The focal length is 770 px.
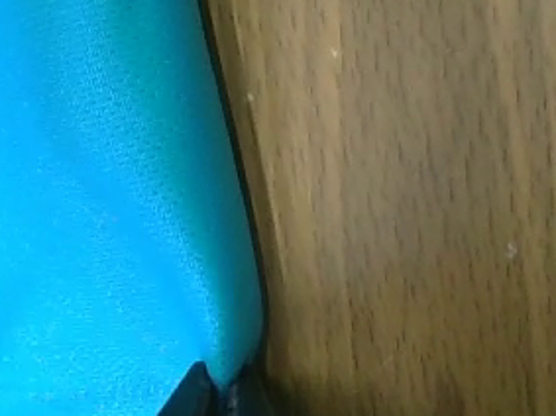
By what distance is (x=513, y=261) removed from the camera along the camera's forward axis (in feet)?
0.374

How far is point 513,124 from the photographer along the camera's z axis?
4.32 inches

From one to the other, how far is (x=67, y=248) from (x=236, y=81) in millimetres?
47

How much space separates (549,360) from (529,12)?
0.163ft

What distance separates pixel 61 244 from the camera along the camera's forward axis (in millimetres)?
150

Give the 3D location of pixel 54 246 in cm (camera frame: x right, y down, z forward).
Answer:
(-4.4, 0.8, 15.1)

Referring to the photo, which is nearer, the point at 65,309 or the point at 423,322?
the point at 423,322

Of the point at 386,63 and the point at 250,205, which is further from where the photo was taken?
the point at 250,205

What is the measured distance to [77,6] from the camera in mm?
133

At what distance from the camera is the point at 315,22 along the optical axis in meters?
0.124

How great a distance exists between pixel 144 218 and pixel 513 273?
2.49 inches

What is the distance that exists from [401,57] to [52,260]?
0.080m

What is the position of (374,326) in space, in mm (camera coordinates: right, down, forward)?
(16, 20, 130)

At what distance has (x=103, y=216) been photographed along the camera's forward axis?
142 mm

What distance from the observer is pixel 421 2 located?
0.372 feet

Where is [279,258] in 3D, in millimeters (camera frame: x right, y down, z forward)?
(0, 9, 138)

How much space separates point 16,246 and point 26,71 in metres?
0.036

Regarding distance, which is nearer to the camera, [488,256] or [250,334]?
[488,256]

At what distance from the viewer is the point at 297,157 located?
13.1cm

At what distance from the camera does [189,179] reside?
0.132m

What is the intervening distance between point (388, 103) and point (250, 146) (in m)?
0.028
